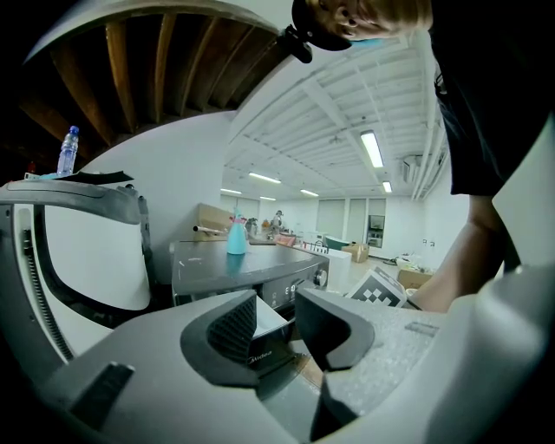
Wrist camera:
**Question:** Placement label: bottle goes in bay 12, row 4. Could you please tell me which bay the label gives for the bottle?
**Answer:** The label gives bay 12 for the bottle.

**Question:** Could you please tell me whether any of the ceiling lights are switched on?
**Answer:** Yes, some ceiling lights are on.

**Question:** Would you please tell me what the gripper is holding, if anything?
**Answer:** Nothing that can be seen

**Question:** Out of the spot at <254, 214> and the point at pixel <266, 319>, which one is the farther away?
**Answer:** spot at <254, 214>

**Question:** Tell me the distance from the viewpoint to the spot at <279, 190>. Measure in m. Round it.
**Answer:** 5.0

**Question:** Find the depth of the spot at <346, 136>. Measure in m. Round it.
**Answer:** 1.8

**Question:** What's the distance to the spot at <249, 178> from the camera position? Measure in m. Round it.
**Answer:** 4.6

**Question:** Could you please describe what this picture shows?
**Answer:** A wide-angle view from a gripper shows a dark-topped appliance with a teal bottle-like object on it, in a large white room with a person leaning in at the right.

